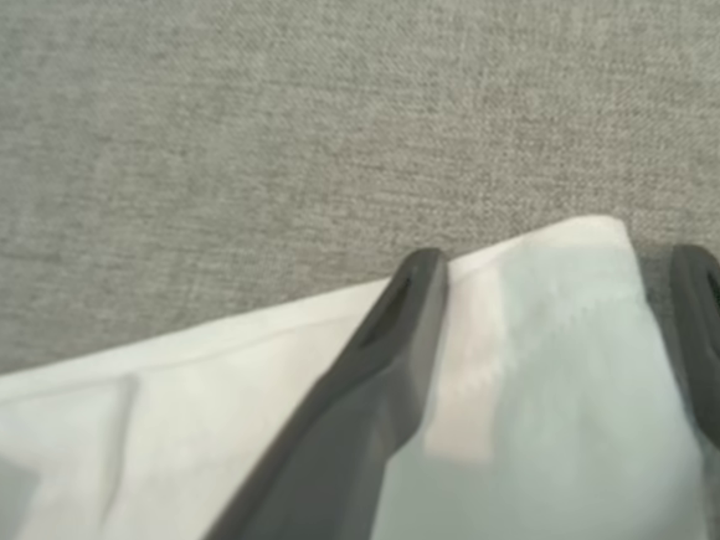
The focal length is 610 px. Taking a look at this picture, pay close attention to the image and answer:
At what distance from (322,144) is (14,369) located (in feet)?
0.210

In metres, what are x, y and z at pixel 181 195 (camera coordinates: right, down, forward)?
(-0.031, -0.014, 0.122)

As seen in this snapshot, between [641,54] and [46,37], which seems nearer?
[641,54]

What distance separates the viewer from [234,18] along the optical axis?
0.128 metres

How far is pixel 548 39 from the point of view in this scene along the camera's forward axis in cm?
10.9

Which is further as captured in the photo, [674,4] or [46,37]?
[46,37]

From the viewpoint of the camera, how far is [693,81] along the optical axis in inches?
3.91

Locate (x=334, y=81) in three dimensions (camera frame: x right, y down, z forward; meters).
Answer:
(-0.005, -0.036, 0.119)

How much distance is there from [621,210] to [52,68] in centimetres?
11.5

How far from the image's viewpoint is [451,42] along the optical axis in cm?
11.5

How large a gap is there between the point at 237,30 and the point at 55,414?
0.245 ft

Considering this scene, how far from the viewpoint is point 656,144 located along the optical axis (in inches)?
3.89

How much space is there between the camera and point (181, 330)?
0.115 m

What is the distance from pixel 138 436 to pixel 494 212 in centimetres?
6.7

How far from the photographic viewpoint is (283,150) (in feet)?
0.389

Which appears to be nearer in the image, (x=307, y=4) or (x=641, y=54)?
(x=641, y=54)

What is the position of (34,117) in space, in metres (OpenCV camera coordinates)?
(-0.061, -0.030, 0.135)

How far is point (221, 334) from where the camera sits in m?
0.112

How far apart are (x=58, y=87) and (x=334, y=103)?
0.056 meters

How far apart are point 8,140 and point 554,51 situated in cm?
10.6

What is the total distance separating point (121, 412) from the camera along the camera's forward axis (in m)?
0.113
